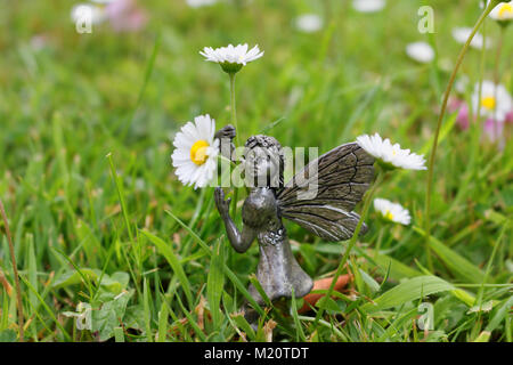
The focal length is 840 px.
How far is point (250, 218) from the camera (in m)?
0.250
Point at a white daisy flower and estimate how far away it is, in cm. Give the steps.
Pixel: (196, 152)
Endpoints: (194, 187), (201, 115)
Size in pixels = √((201 − 194)² + (187 − 115)²) = 72 px
True size ≈ 2.1 cm
Depth = focal length × true size / size in pixels = 840 × 2.1 / 72 = 24.5 cm
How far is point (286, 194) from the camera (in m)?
0.255
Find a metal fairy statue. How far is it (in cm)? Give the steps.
Pixel: (292, 205)
Endpoints: (251, 294), (347, 144)
Size in pixels = √((347 − 251)² + (294 − 144)²) = 178 px
True size ≈ 5.4 cm
Depth = focal length × true size / size in pixels = 840 × 5.4 / 178 = 25.5 cm
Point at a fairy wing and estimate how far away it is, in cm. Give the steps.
Pixel: (328, 193)
Endpoints: (300, 225), (365, 152)
Size in pixels = √((365 − 300)² + (225 − 152)²) = 98 px
True size ≈ 3.0 cm
Depth = focal length × true size / size in pixels = 840 × 3.0 / 98 = 25.7 cm
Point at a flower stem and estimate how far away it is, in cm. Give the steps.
Pixel: (351, 241)
Endpoints: (315, 324), (381, 171)
Size in pixels = √((381 − 315)² + (324 − 171)²) = 167 px
True size ≈ 4.7 cm
Depth = focal length × true size / size in pixels = 840 × 4.7 / 167 = 23.6 cm
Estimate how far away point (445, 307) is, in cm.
27.2
